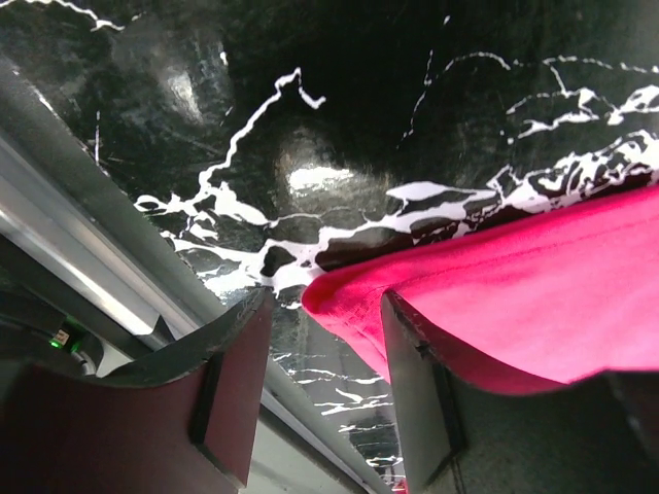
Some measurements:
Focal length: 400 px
How far does the pink cloth at pixel (552, 292) sit from the gripper fingertips? [millimetres] Just the number. Answer: 81
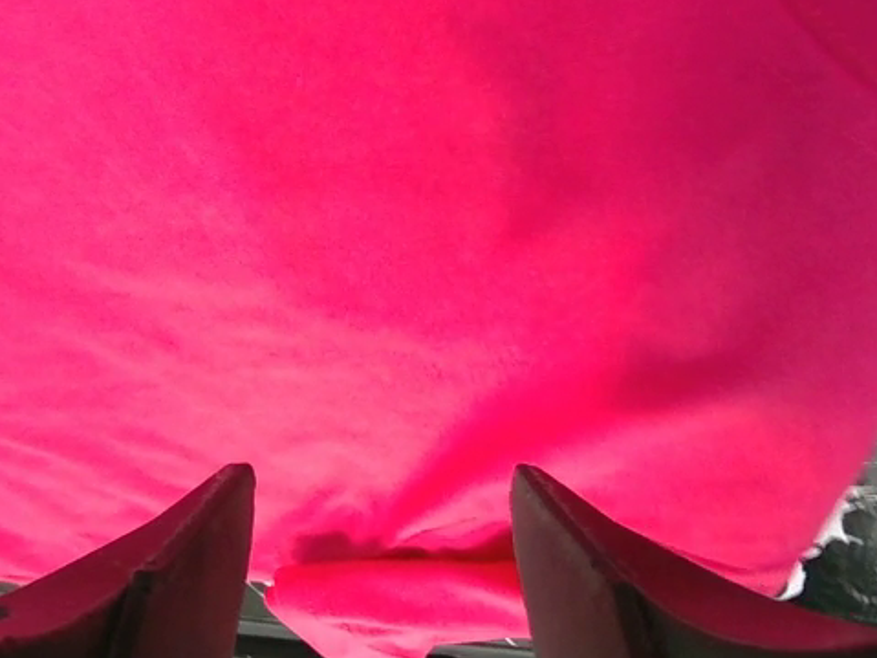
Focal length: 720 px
How far does the cloth at pixel (383, 224) sit from the gripper fingertips? [millimetres] Just the number. Answer: 59
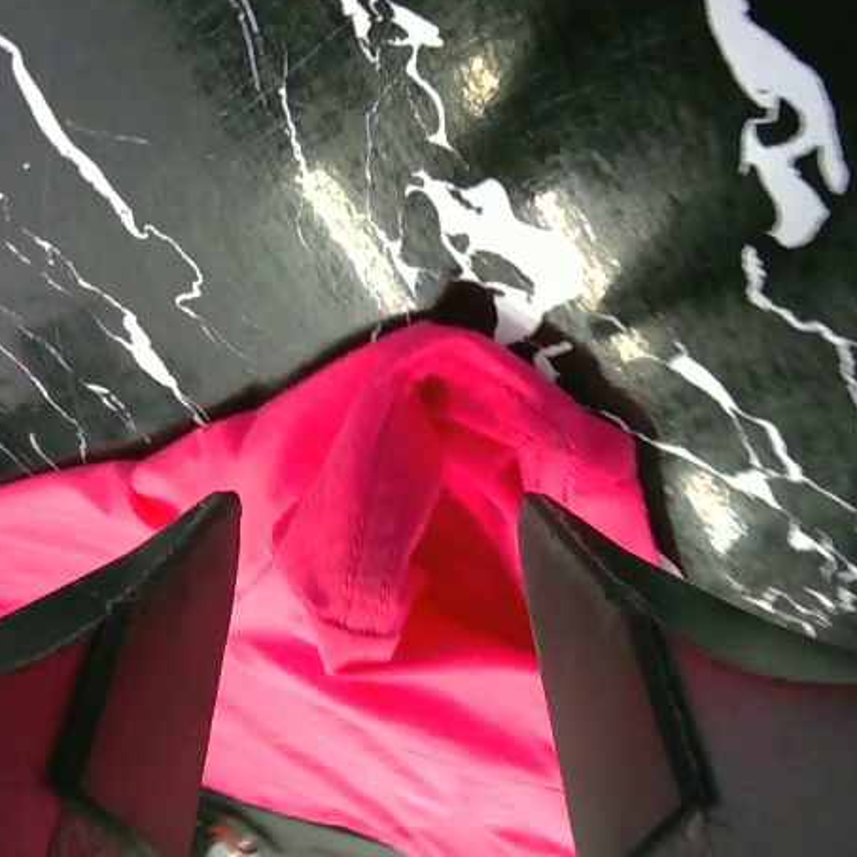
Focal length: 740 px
How far does the pink cloth at pixel (436, 706) sit from the gripper fingertips? [millimetres] Just the number. Answer: 156
